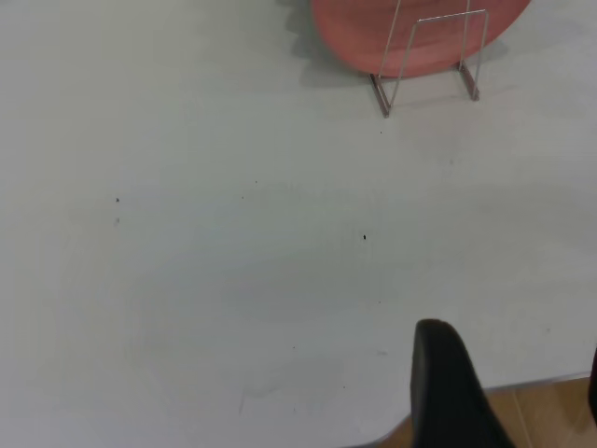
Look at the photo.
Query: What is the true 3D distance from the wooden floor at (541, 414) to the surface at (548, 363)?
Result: About 3.8 cm.
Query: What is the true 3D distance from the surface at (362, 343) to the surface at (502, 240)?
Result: About 14.6 cm.
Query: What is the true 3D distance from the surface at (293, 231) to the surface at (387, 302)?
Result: About 9.9 cm.
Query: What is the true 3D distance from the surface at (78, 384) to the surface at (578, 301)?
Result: About 38.7 cm.
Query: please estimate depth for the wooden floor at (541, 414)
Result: About 41.5 cm.
